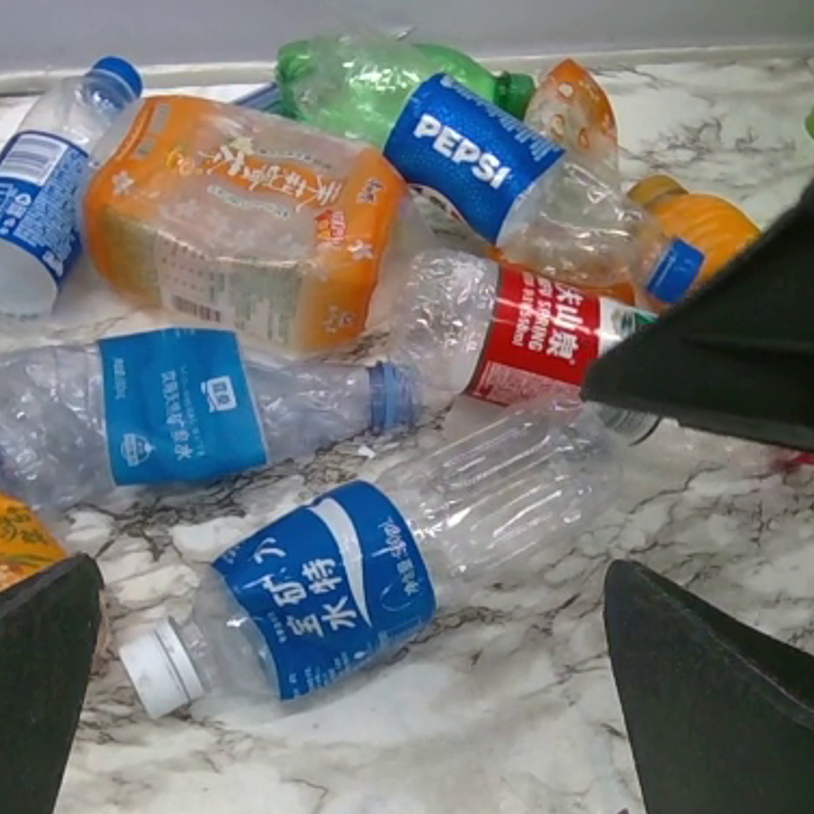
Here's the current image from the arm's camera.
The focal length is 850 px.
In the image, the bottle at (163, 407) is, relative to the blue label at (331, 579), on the left.
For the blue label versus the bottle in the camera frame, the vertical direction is down.
